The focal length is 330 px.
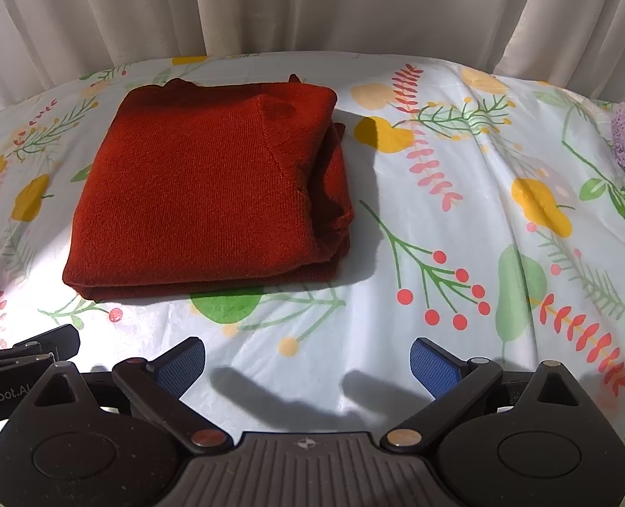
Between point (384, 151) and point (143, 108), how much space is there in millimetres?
257

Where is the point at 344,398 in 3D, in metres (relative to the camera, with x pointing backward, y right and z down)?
(-0.213, 0.022, 0.099)

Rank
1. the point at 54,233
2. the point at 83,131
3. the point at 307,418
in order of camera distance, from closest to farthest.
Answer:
1. the point at 307,418
2. the point at 54,233
3. the point at 83,131

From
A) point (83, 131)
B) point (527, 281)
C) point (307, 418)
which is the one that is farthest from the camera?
point (83, 131)

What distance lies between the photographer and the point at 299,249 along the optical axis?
22.1 centimetres

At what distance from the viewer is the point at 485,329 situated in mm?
230

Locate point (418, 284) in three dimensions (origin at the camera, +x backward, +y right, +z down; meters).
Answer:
(-0.252, 0.083, 0.024)

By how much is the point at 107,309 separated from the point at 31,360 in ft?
0.519

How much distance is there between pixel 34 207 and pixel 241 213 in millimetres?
324

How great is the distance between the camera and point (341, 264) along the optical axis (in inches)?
10.33

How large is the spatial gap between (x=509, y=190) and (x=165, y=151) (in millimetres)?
330

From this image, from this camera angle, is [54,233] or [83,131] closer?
[54,233]

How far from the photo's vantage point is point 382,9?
416 millimetres

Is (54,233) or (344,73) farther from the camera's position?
(344,73)

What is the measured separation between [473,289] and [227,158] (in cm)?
22.6

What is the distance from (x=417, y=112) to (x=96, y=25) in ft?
1.858

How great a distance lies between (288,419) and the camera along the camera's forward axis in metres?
0.207

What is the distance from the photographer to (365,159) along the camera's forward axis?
32.1 centimetres

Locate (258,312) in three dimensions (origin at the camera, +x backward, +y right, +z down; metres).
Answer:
(-0.245, -0.041, 0.045)

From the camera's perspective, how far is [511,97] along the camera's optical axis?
0.372 m

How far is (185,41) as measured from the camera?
17.78 inches

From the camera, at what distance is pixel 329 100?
0.301 metres

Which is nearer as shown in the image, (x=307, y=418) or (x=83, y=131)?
(x=307, y=418)
